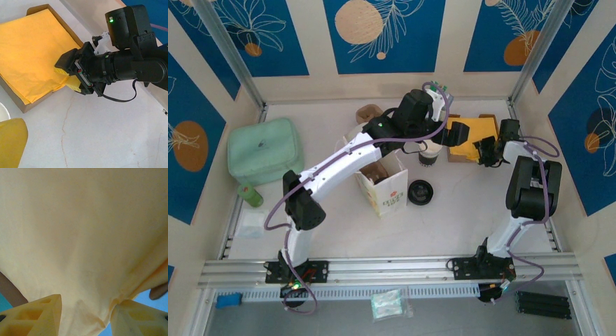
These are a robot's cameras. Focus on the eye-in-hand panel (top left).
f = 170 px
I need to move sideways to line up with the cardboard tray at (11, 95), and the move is 20.8 cm to the left.
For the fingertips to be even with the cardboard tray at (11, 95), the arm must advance 22.0 cm.
